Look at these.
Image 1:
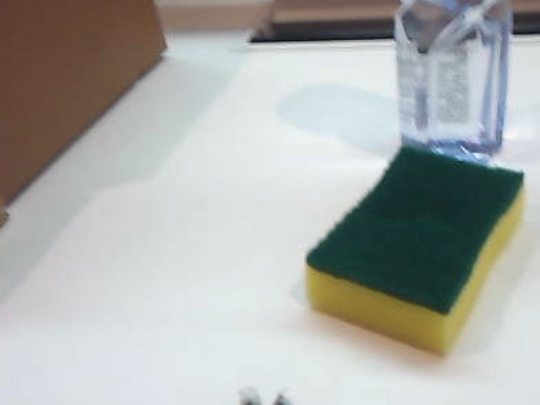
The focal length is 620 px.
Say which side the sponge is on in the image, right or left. right
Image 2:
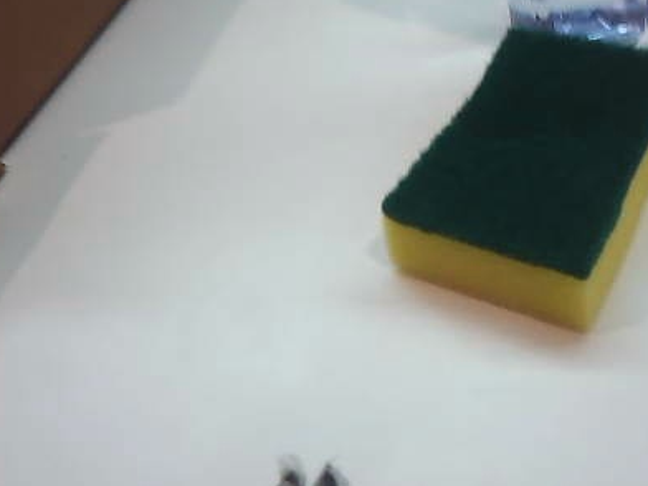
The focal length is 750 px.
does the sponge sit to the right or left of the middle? right
